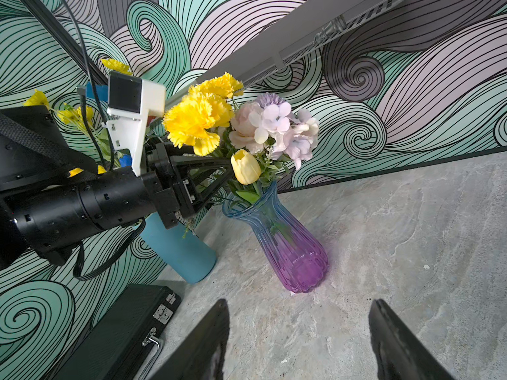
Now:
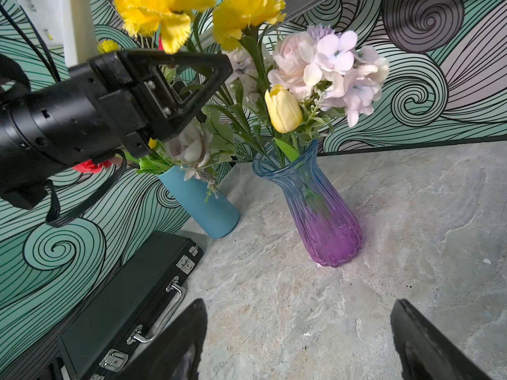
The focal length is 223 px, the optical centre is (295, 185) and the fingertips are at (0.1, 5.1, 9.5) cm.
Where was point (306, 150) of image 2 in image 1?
[266, 190]
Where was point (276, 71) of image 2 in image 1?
[234, 133]
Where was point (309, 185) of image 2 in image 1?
[273, 220]
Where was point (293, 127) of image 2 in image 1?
[254, 180]
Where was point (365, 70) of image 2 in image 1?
[300, 128]
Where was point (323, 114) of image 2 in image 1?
[275, 162]
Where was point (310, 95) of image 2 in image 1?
[261, 150]
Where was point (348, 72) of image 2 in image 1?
[286, 132]
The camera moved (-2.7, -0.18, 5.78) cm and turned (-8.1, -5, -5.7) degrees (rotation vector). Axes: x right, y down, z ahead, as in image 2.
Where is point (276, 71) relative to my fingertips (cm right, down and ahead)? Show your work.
In image 1: (234, 133)
Lens distortion: small, but non-square pixels can throw off triangulation
Depth by eye ≈ 22.8 cm
Right of the camera ≈ -2.0 cm
Down from the camera ≈ -10.8 cm
Offset = (right, down, depth) − fingertips = (-2.0, -10.8, 22.8) − (0.1, 5.1, 9.5) = (-2.1, -15.9, 13.3) cm
If I closed now, would that point be between the fingertips? no
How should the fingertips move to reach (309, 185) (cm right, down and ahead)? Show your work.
In image 1: (273, 220)
Lens distortion: small
Corrected for the turn = (273, 220) rotated by (8.1, 5, 5.7) degrees = (291, 187)
Parallax in x = 291 − 309 = -18 px
Pixels from centre = 291 − 295 = -4 px
Depth = (focal length × move right − pixels from centre × move ahead) / parallax = (223 × (-2.7) − (-4) × 5.78) / (-18) = (-602.1 − (-23.12)) / (-18) = -578.98 / (-18) = 32.2 cm
Right of the camera = (x − centre x) × depth / focal length = (309 − 295) × 32.2 / 223 = 2.0 cm
Down from the camera = (y − centre y) × depth / focal length = (185 − 185) × 32.2 / 223 = 0.0 cm
Offset = (right, down, depth) − fingertips = (2.0, 0.0, 32.2) − (0.1, 5.1, 9.5) = (1.9, -5.1, 22.7) cm
If I closed now, would that point be between the fingertips? no
